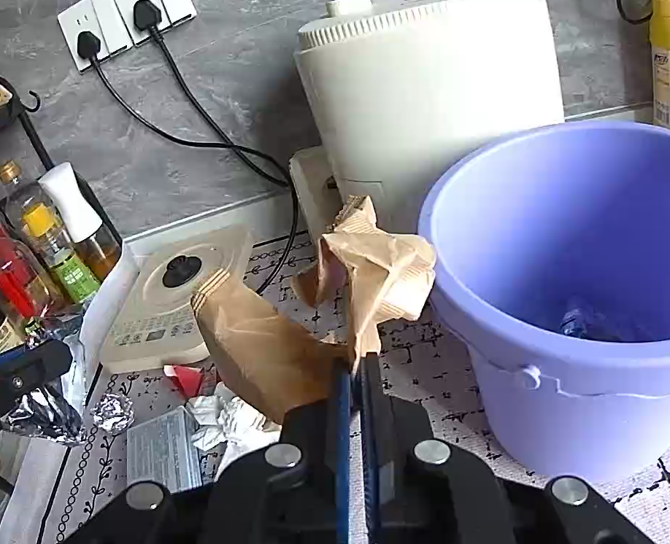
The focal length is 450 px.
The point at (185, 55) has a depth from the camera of 471 mm.
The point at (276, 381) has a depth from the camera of 129 mm.
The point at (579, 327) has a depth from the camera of 288 mm.
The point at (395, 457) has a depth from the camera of 82 mm.
